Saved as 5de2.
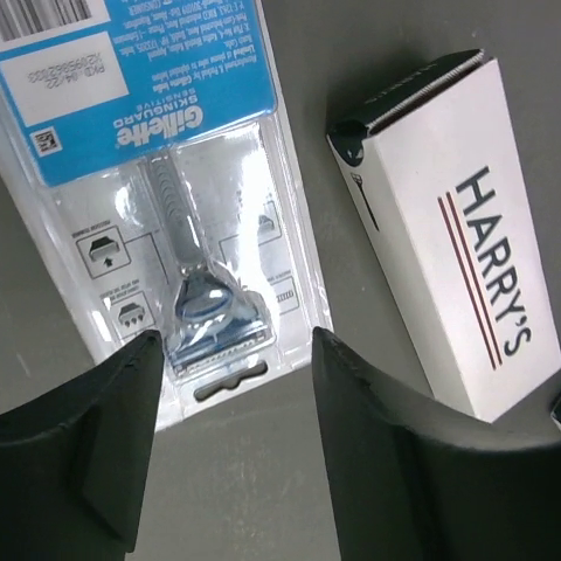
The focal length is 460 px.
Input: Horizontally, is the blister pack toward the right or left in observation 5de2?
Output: left
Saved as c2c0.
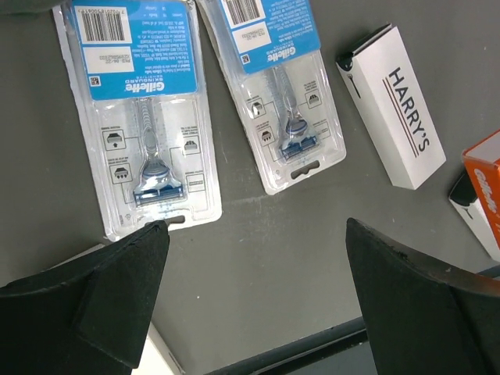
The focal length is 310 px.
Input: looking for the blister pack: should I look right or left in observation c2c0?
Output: left
